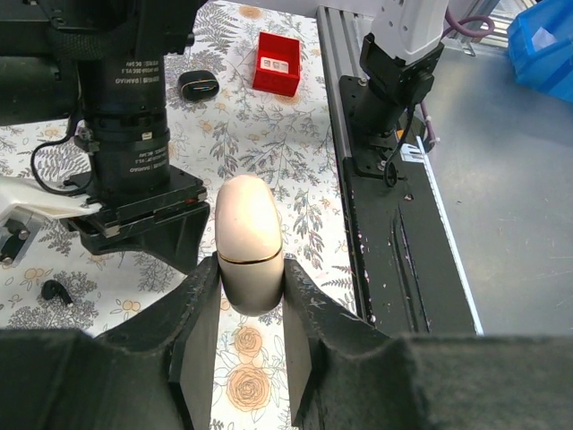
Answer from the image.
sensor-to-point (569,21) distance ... 77.2 centimetres
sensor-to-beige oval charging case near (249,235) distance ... 12.4 centimetres
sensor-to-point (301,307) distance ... 9.5 centimetres
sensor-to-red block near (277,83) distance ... 55.9 centimetres
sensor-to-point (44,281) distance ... 34.1 centimetres
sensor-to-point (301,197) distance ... 47.6 centimetres
